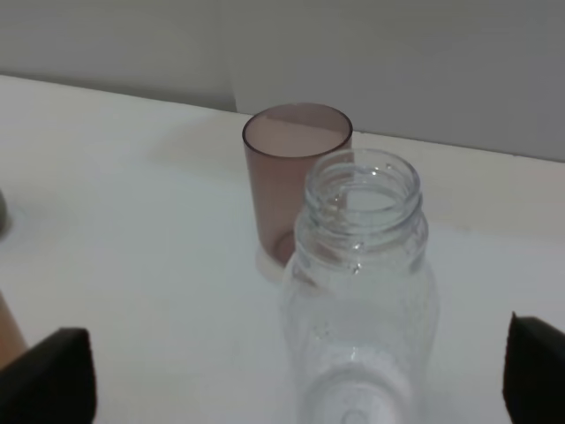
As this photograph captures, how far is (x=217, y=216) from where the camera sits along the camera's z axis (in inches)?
16.75

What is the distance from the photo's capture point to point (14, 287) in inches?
14.80

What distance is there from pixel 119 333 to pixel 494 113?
13.36 inches

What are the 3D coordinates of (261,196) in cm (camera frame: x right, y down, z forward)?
(-1.5, -1.1, 34.3)

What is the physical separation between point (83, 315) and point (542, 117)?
0.376 metres

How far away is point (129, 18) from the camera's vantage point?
1.898 ft

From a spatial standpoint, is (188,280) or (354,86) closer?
(188,280)

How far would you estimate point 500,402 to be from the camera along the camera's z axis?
0.949 ft

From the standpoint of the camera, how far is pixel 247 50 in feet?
1.741

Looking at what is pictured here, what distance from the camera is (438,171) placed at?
1.509 feet

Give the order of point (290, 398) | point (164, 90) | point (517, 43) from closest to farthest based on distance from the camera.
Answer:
1. point (290, 398)
2. point (517, 43)
3. point (164, 90)

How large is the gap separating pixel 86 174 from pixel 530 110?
38.1 centimetres

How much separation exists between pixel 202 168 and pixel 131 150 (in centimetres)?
8.1

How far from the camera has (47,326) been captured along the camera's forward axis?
0.346 meters

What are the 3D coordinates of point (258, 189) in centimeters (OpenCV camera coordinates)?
(-1.7, -1.5, 34.3)

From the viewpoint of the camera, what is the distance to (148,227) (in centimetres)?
41.9

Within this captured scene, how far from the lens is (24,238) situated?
417 mm

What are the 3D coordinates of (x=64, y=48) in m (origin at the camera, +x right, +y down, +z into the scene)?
(-0.263, -0.197, 0.650)

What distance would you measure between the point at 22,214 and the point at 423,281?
320 millimetres

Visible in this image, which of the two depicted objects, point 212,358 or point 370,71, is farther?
point 370,71

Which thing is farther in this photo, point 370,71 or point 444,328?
point 370,71

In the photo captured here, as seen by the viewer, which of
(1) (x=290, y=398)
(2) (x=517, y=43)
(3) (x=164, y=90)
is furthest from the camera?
(3) (x=164, y=90)

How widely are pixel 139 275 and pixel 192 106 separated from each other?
0.256 m
